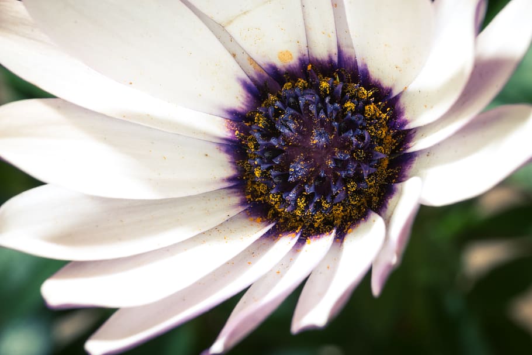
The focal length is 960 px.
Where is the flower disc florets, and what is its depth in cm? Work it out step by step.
Location: (321, 152)
Edges: (265, 209), (382, 90)
Span in the image = sqrt((382 - 265)^2 + (209 - 90)^2) = 167 px
Physical span ≈ 1.4 cm
Distance = focal length * physical span / span in the image = 960 * 1.4 / 167 = 8.0 cm
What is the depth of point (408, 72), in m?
0.070
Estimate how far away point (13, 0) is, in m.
0.073
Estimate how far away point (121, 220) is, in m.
0.075
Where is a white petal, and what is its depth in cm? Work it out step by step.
Location: (152, 269)
Edges: (47, 300), (271, 225)
Span in the image = sqrt((271 - 47)^2 + (300 - 225)^2) = 236 px
Physical span ≈ 1.8 cm
Distance = focal length * physical span / span in the image = 960 * 1.8 / 236 = 7.3 cm
